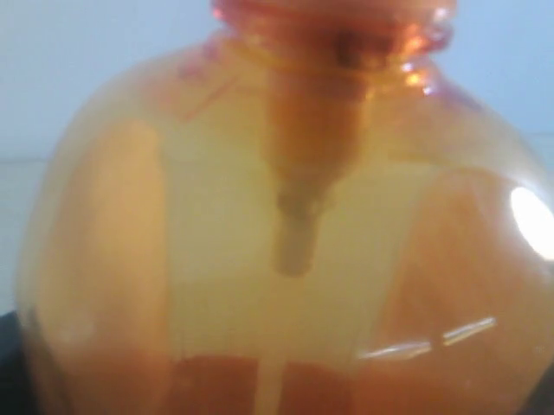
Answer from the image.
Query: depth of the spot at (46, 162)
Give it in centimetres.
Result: Around 44.7 cm.
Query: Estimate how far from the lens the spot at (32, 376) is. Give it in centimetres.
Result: Roughly 6.5 cm.
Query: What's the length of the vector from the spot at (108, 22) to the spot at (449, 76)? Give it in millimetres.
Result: Approximately 400 mm.
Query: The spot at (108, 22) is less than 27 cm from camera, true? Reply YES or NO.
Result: NO
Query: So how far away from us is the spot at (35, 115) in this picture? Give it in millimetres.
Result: 422 mm, roughly.
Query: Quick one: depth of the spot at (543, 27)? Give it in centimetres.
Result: That's 54.3 cm.
